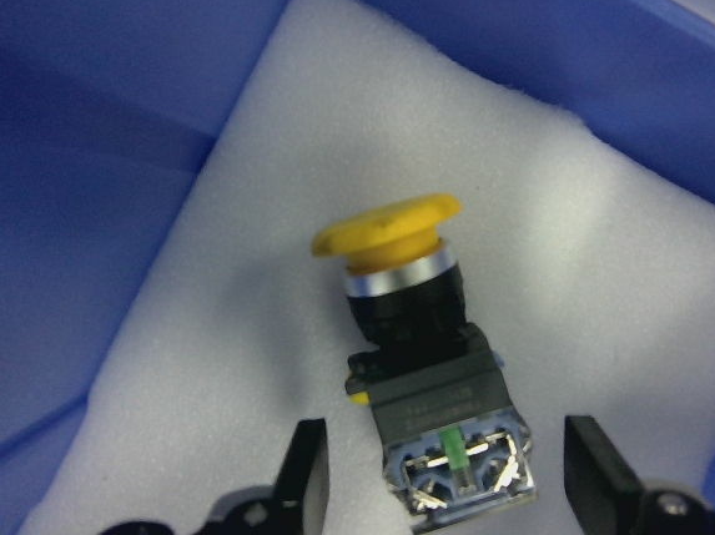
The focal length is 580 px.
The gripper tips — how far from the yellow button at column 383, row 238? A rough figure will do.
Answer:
Around 6 cm, I'd say.
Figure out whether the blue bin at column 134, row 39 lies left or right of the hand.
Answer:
It's left for the blue bin.
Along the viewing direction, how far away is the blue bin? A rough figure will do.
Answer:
Roughly 11 cm.
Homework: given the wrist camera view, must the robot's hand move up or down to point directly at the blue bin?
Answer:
Up, as the camera sees it.
